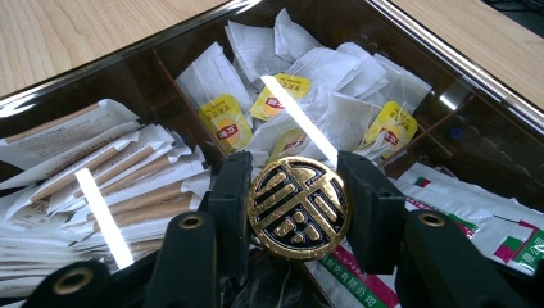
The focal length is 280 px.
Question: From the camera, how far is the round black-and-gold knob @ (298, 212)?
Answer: 86 millimeters.

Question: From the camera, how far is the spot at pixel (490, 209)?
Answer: 132 millimeters.

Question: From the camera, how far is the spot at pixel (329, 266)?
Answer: 132 millimeters.

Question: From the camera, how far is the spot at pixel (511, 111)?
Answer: 135 millimeters.

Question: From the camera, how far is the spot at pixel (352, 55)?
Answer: 160 millimeters.

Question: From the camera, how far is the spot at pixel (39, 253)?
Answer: 112 millimeters.

